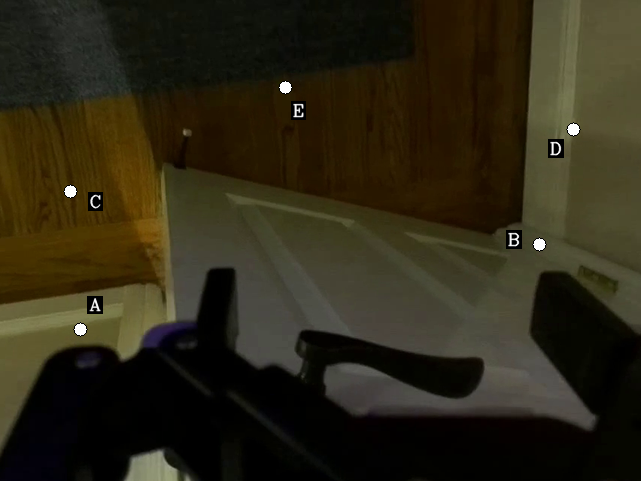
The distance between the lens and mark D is 126.6 cm.
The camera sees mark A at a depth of 101.2 cm.
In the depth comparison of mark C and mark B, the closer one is mark C.
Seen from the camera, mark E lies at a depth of 117.2 cm.
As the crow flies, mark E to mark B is 67.9 cm.
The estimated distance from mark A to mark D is 112.2 cm.
